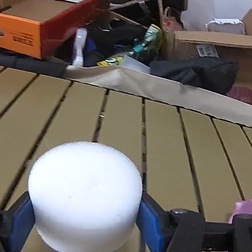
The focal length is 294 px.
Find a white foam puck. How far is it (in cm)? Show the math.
Location: (84, 198)
Edges: (27, 188), (138, 210)
Span in pixels = √((138 − 27)² + (210 − 188)²) = 113 px
Physical span ≈ 5.1 cm
Distance from the camera = focal length × physical span / span in pixels = 294 × 5.1 / 113 = 13.3 cm
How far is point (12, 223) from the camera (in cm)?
10.2
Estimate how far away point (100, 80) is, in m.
0.51
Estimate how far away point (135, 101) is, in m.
0.46
